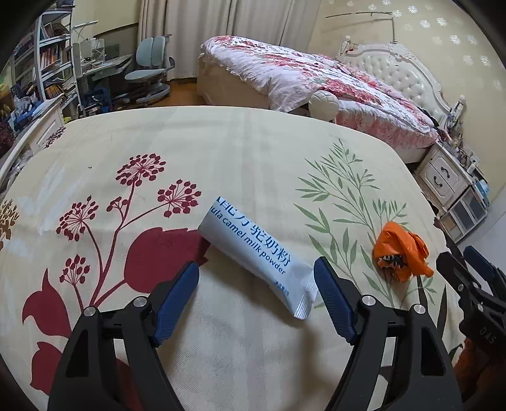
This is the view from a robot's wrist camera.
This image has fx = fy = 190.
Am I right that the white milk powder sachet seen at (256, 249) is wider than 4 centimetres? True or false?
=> false
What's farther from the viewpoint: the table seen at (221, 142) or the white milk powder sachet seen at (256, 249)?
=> the table
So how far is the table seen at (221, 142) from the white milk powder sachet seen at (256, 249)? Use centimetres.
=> 15.7 centimetres
